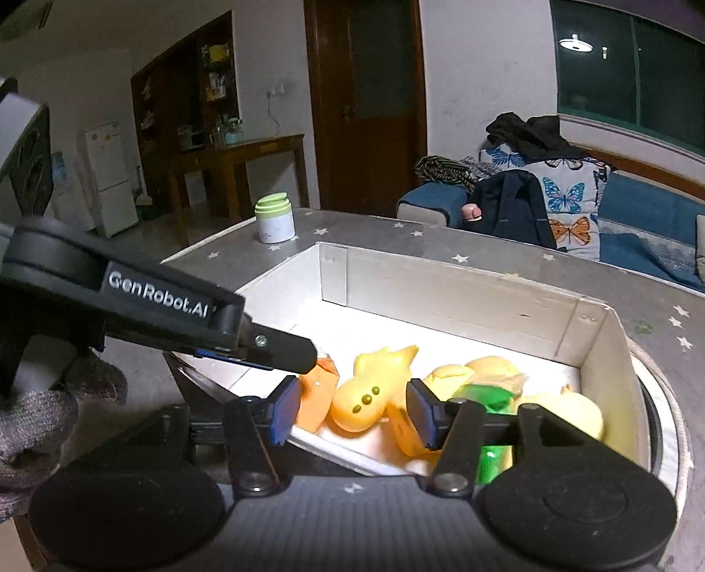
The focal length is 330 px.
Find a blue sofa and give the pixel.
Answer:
(643,218)

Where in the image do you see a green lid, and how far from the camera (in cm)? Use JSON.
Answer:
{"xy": [274, 207], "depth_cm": 52.7}

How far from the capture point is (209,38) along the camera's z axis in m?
2.36

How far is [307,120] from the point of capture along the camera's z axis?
226.4cm

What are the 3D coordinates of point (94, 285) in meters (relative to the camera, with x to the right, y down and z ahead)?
(-0.072, -0.001, 0.073)

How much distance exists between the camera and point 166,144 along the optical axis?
3.43 meters

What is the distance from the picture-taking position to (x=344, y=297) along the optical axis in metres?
0.34

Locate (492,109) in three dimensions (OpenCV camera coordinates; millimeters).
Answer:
(792, -1022, 1583)

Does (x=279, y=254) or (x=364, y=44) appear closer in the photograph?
(x=279, y=254)

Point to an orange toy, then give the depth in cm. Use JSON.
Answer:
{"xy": [315, 402], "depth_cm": 18.8}

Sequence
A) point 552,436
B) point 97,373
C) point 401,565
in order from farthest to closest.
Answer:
point 97,373 → point 552,436 → point 401,565

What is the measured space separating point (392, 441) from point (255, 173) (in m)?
2.91

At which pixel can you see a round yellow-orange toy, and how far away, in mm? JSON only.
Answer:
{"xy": [489, 368], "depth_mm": 194}

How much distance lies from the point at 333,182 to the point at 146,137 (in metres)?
3.10

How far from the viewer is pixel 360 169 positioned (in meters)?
2.39

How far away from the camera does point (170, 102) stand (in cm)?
317.7

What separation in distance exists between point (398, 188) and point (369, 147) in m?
0.38

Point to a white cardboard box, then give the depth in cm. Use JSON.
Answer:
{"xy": [442, 290], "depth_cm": 28.5}

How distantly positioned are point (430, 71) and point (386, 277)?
1.92 metres

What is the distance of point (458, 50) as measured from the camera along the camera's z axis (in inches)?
59.49

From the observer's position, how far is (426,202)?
49.40 inches

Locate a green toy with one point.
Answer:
[482,395]

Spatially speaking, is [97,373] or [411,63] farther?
[411,63]
